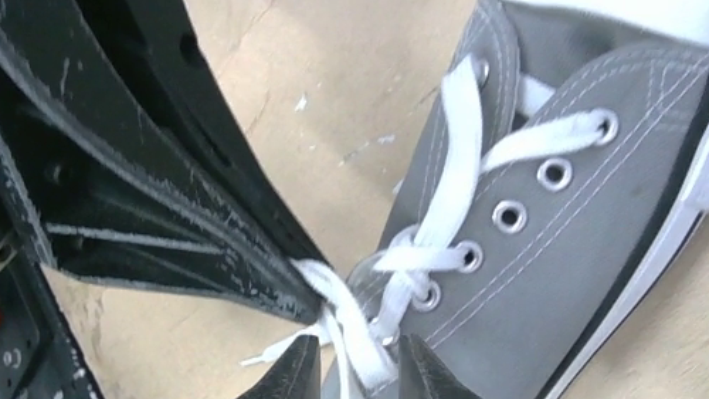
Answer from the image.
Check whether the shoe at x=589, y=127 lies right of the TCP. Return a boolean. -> True
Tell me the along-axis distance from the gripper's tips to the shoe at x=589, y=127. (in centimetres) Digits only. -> 4.8
